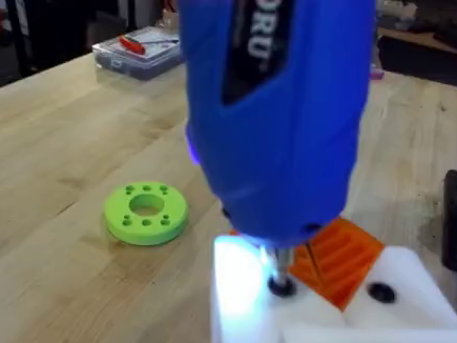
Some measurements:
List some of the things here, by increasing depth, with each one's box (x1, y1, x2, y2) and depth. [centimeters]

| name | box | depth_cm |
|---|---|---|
| green plastic ring | [104, 182, 188, 246] | 42.1 |
| red screwdriver | [119, 36, 179, 55] | 74.2 |
| clear plastic case | [92, 26, 183, 80] | 74.7 |

